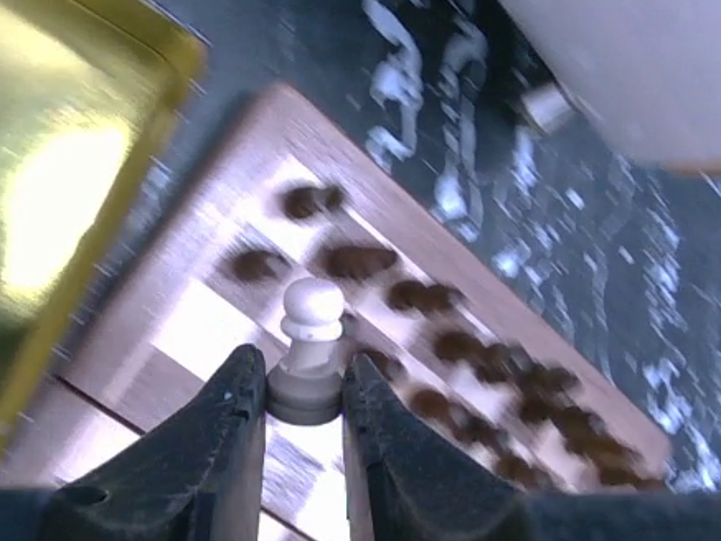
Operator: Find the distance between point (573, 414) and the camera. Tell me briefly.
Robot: The range from the camera to point (573, 414) is 35.4 cm.
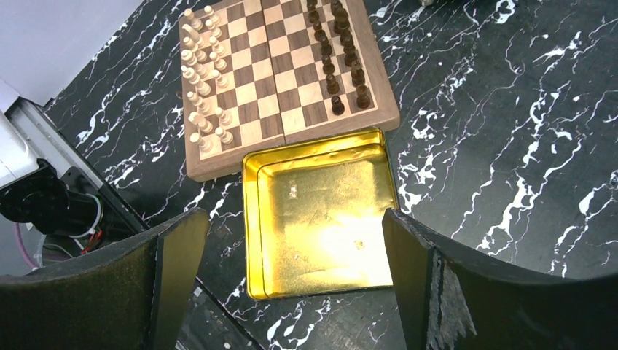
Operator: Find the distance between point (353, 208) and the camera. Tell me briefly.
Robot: The range from the camera to point (353, 208) is 37.9 cm.
